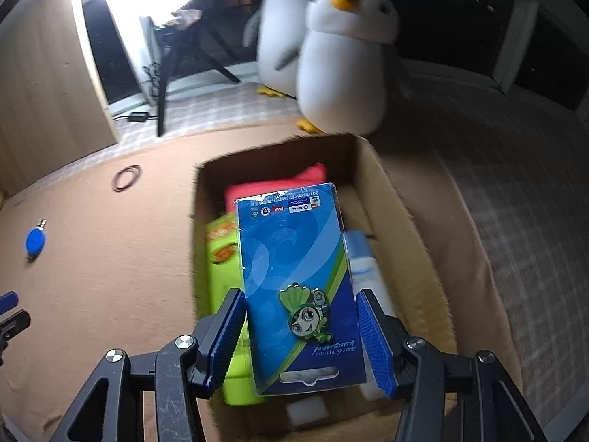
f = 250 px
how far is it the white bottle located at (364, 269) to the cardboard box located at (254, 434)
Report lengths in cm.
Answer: ~17.1 centimeters
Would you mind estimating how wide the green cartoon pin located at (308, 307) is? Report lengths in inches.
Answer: About 0.8 inches across.
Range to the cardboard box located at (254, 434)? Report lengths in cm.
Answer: 15.6 centimeters or so.
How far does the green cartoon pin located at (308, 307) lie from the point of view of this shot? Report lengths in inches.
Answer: The green cartoon pin located at (308, 307) sits about 4.5 inches away.
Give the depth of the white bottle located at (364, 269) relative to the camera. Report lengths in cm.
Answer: Its depth is about 19.7 centimeters.
